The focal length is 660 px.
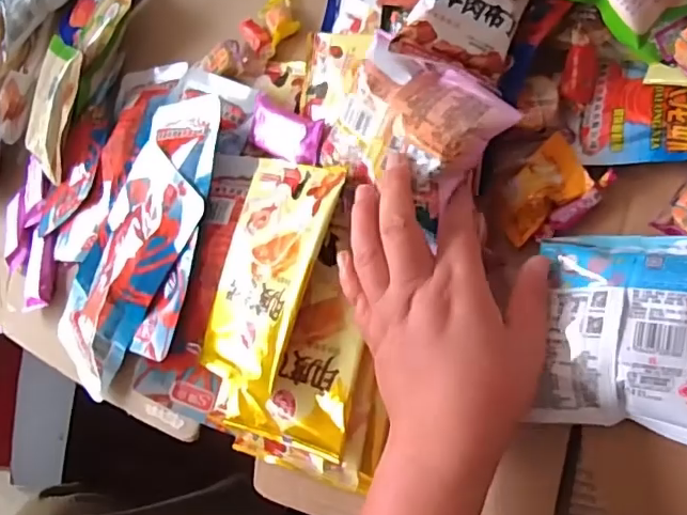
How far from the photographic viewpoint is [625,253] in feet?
1.123

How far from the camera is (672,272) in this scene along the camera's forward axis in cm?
31.5

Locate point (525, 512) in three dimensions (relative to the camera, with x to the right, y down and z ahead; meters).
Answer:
(0.105, 0.157, 0.371)

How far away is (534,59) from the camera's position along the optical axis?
1.348 feet

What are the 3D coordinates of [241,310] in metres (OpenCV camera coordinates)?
(-0.072, 0.036, 0.456)

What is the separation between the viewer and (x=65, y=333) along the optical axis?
0.569 meters

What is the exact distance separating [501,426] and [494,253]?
4.85 inches

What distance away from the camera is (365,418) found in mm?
412

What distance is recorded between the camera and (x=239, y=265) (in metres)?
0.468

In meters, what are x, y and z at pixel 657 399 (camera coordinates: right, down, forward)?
(0.159, 0.075, 0.307)

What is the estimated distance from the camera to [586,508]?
35.2cm

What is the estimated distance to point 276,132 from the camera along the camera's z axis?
1.579ft

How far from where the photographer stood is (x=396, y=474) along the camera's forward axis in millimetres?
326
